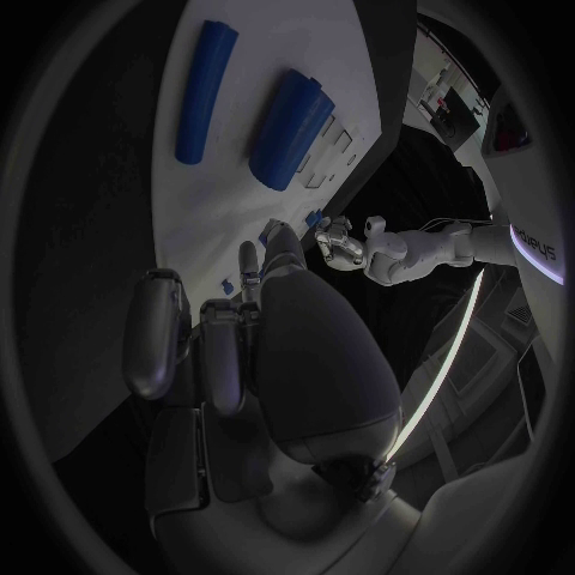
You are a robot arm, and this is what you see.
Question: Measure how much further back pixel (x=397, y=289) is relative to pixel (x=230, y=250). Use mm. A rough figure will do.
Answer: Approximately 808 mm

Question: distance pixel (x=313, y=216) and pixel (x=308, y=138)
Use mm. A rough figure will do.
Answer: Approximately 231 mm

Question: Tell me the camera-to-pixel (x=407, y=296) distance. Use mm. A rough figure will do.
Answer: Approximately 990 mm

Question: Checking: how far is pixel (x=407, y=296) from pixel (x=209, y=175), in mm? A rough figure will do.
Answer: Approximately 1322 mm

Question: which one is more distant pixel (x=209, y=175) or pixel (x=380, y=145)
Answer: Pixel (x=380, y=145)

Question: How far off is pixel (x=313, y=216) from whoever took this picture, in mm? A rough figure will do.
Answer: Approximately 308 mm

